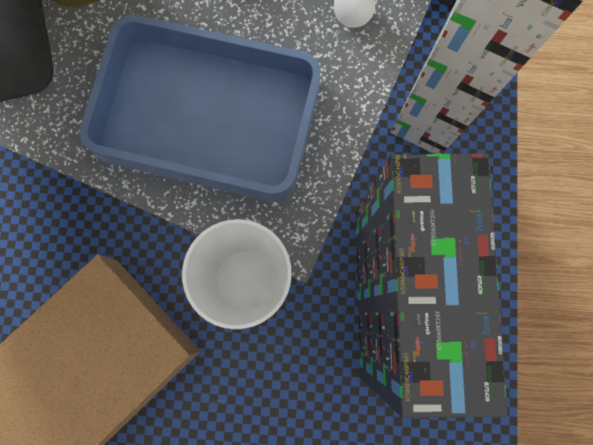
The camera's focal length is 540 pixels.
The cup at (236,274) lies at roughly 54.0 cm from the camera.
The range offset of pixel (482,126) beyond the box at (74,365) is 9.8 cm.
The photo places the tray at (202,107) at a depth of 57.0 cm.
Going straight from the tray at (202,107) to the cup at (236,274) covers 17.9 cm.
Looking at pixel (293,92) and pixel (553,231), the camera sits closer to pixel (293,92).
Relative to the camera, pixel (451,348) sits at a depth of 33.3 cm.
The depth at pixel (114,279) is 48.7 cm.
